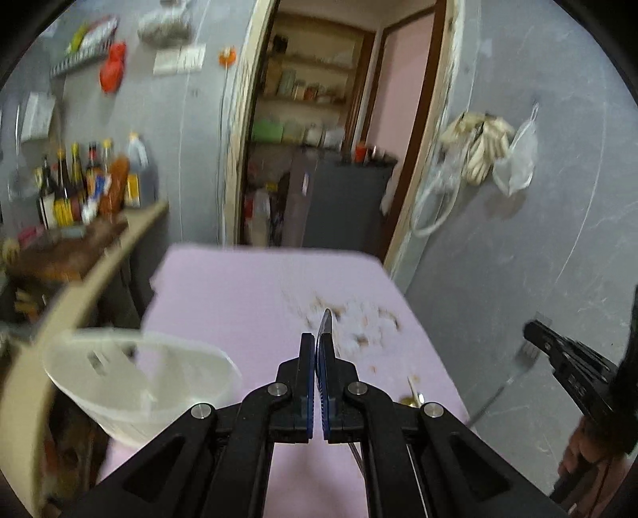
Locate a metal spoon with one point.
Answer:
(326, 321)

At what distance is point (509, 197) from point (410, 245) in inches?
19.61

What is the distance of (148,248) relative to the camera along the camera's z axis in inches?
30.67

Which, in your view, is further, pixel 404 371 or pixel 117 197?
pixel 117 197

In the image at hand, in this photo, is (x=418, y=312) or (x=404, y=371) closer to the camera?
(x=404, y=371)

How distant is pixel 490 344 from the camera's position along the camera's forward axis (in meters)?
0.648

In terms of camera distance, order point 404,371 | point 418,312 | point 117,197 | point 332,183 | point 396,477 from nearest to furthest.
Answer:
point 396,477
point 404,371
point 117,197
point 418,312
point 332,183

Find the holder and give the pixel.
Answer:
(136, 379)

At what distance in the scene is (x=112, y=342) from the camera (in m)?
0.160

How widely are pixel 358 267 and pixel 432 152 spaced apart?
627mm

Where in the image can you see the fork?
(529, 354)

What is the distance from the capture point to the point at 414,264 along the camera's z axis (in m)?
1.077

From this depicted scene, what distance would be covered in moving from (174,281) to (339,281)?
1.071ft

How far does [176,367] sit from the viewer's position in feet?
0.590

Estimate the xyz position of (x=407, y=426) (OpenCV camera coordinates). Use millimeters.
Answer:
(29, 46, 62)

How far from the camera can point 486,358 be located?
25.74 inches

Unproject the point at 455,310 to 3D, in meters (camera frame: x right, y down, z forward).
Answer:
(0.541, 0.126, 0.831)

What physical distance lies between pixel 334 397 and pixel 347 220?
1.298 m

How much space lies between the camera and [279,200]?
1.782 m

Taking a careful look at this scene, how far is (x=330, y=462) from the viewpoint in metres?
0.215
